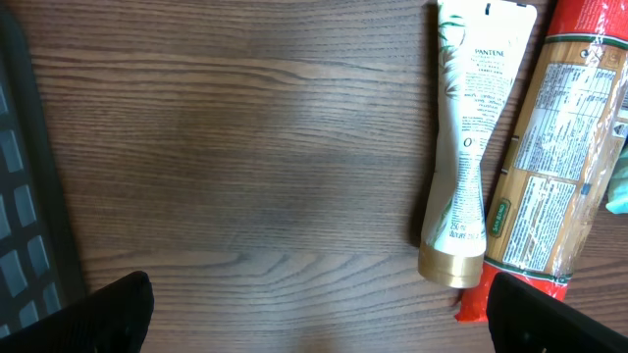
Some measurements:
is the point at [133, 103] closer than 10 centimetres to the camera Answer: Nope.
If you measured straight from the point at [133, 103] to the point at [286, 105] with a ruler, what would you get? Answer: 11.8 centimetres.
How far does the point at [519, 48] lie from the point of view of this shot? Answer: 23.0 centimetres.
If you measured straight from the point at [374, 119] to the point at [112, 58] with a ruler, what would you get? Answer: 20.7 centimetres.
